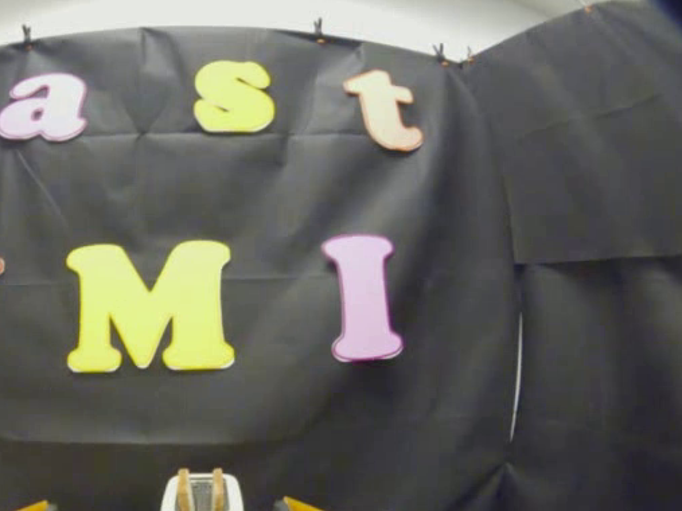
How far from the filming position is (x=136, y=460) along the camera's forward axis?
27.60 inches

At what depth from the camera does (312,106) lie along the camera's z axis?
3.526 feet

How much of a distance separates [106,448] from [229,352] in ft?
1.130

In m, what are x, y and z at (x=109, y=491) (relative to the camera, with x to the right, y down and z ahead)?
(-0.440, 0.548, 0.660)

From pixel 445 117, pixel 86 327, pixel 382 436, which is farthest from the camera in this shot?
pixel 445 117

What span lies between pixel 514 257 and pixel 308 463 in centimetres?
81.1

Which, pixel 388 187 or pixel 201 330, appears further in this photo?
pixel 388 187

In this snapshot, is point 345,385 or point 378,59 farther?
point 378,59

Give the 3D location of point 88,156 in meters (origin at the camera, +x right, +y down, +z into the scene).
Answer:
(-0.534, -0.280, 0.833)

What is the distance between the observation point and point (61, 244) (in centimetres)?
76.8

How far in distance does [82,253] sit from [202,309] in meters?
0.292

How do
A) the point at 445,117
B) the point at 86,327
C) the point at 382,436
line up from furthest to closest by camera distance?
the point at 445,117 > the point at 382,436 > the point at 86,327

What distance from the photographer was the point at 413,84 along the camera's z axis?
4.052ft

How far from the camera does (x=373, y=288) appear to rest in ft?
3.179

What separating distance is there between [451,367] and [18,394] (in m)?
0.980

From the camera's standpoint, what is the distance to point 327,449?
2.765ft

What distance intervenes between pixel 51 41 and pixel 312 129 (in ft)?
2.501

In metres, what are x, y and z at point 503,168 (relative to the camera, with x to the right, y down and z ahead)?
(0.519, -0.310, 1.222)

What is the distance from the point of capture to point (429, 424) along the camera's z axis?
0.933m

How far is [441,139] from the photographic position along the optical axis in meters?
1.171

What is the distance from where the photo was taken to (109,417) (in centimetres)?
70.8

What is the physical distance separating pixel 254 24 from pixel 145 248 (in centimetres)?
87.2
